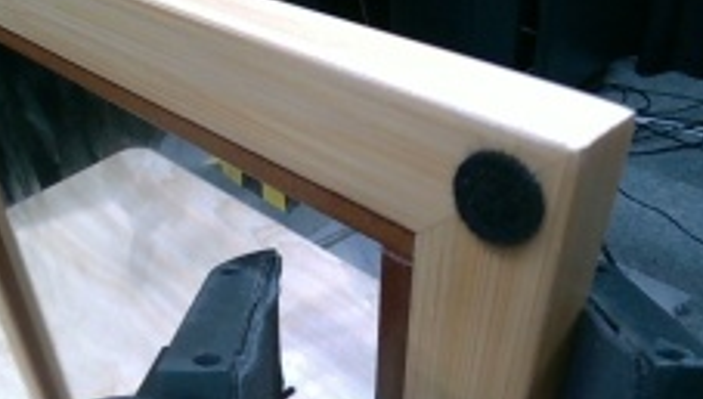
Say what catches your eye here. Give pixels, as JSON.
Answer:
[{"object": "lid", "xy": [484, 347]}]

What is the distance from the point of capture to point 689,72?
79.17 inches

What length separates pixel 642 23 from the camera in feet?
6.604

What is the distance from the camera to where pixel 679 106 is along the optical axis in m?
1.873

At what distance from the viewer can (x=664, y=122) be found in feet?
5.957

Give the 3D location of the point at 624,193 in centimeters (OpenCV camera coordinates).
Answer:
(64.1, -1.3, 159.2)

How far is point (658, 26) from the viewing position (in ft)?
6.432

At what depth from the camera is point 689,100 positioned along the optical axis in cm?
189.8

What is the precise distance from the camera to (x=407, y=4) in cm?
157.7

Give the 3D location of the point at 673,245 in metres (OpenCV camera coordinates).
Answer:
(0.690, 0.101, 1.440)

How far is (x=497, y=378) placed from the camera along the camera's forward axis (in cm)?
8.0
